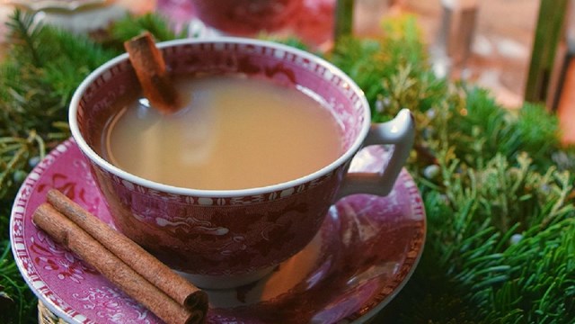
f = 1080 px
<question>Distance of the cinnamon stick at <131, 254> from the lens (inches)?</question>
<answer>13.3 inches.</answer>
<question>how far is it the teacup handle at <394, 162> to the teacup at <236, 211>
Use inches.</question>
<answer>2.7 inches.</answer>
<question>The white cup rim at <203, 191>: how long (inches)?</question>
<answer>3.7 inches.</answer>
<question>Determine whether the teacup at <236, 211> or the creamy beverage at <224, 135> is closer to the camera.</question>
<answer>The teacup.</answer>
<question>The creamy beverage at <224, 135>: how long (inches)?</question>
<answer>3.2 inches.</answer>
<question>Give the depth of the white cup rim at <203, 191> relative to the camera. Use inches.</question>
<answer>12.5 inches.</answer>
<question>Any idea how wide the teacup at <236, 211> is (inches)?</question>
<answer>3.9 inches.</answer>
